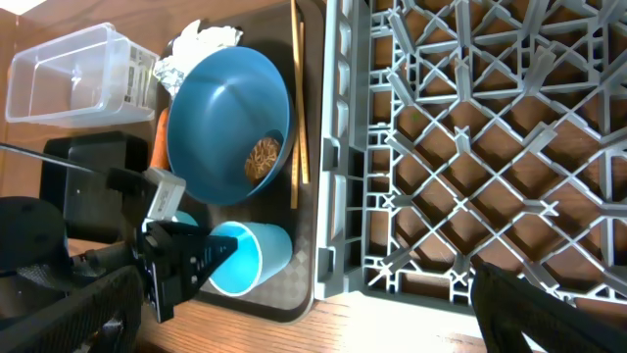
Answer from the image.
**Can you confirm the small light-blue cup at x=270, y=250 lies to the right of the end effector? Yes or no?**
no

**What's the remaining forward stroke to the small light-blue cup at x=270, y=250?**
20.9 cm

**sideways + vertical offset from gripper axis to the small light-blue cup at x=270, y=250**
left: 4.4 cm; down: 14.7 cm

